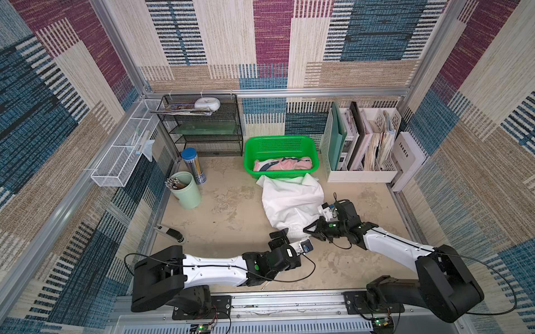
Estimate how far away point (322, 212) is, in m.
0.840
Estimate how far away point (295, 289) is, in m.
0.794
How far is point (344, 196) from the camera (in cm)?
105.5
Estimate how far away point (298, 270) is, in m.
0.825
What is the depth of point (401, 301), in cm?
56.6
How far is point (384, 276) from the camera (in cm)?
67.9
